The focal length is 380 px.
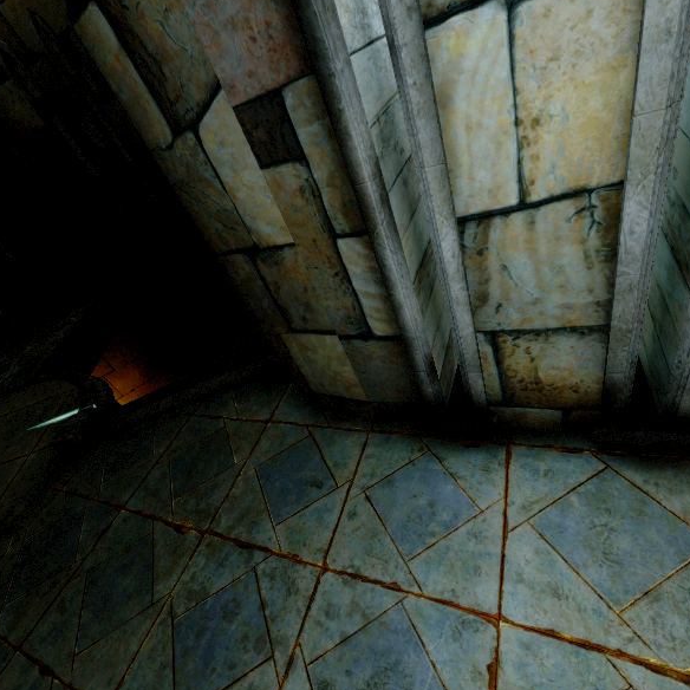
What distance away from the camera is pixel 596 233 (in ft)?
4.74

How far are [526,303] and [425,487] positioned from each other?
4.10 ft

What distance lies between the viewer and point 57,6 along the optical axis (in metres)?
4.42

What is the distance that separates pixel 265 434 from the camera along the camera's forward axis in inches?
123

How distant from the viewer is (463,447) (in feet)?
7.93

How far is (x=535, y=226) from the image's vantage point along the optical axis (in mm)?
1499

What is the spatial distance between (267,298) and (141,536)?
200 cm

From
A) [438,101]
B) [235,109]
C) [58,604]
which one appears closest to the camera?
[438,101]

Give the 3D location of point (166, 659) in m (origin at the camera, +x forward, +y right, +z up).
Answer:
(2.08, -0.98, -1.73)

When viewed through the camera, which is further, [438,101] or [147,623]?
[147,623]

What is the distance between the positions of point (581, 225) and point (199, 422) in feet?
10.8

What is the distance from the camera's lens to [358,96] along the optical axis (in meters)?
1.40

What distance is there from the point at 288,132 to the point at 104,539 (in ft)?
10.2

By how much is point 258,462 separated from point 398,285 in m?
1.85

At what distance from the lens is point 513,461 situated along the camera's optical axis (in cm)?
224

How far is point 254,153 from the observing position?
1682 mm

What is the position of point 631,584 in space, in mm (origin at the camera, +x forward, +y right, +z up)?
(1650, 1258, -1049)

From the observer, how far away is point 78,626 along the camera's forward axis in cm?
240

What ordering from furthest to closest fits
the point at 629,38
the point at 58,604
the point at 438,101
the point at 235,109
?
the point at 58,604, the point at 235,109, the point at 438,101, the point at 629,38

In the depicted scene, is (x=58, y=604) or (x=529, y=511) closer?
(x=529, y=511)

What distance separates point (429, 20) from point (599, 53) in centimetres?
51

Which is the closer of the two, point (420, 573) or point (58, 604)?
point (420, 573)

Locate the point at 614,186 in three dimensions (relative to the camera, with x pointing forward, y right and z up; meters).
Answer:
(1.32, 0.94, 0.56)
